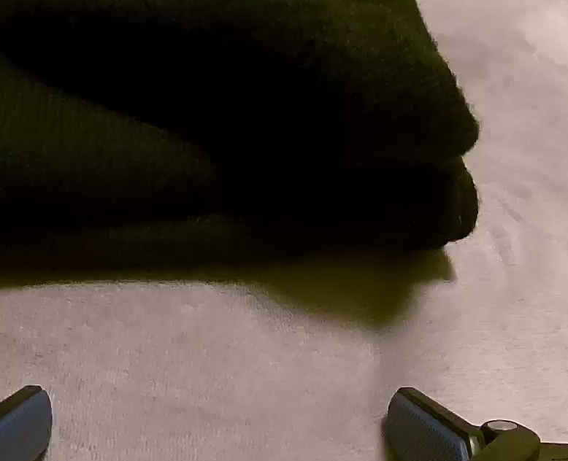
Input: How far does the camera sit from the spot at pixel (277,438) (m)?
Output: 0.14
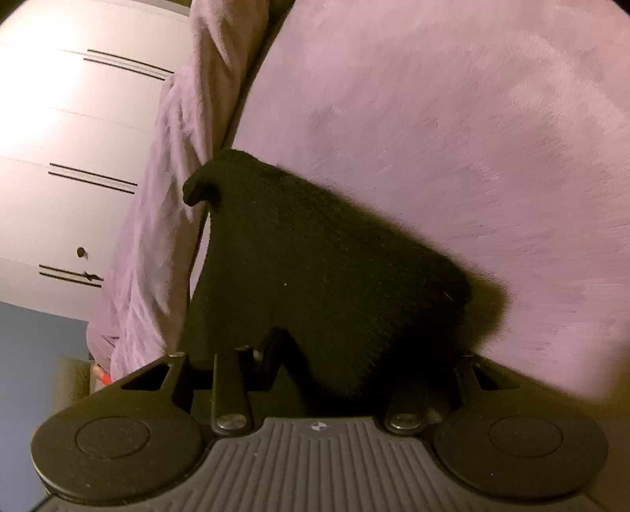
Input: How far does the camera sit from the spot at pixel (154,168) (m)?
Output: 0.42
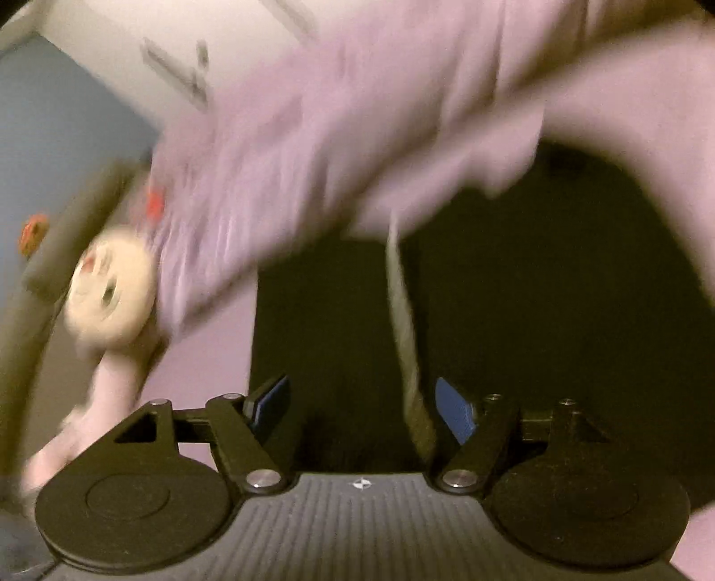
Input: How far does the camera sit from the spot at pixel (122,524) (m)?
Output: 0.03
